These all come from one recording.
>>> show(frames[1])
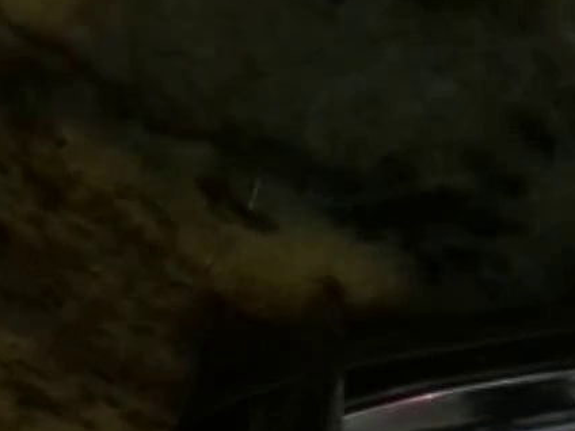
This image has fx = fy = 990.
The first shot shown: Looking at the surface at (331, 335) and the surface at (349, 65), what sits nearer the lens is the surface at (349, 65).
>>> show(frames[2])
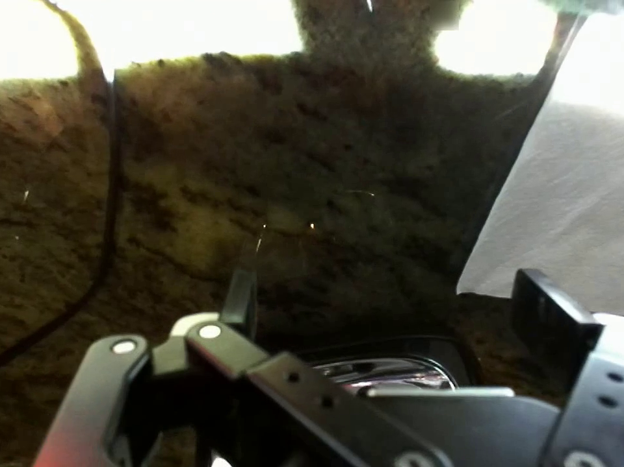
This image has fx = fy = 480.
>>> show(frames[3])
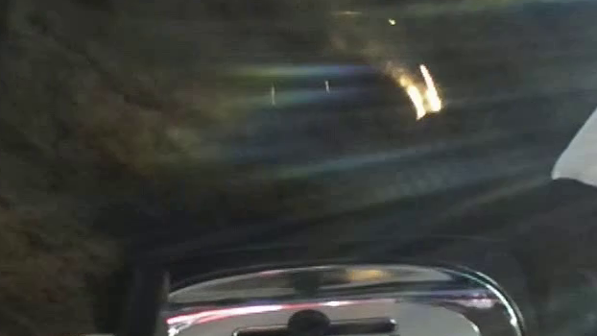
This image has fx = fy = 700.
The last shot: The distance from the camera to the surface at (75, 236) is 11 inches.
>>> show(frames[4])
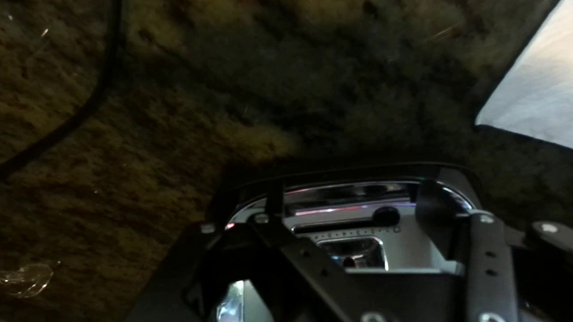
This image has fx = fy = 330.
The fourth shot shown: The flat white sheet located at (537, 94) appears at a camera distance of 7 inches.
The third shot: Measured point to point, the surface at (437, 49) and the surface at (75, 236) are 6 inches apart.
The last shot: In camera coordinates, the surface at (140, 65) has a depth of 7 inches.
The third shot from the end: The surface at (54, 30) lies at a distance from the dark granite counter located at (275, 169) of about 4 inches.
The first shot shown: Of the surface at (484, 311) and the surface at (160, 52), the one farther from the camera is the surface at (484, 311).
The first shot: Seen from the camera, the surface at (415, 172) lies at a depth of 8 inches.
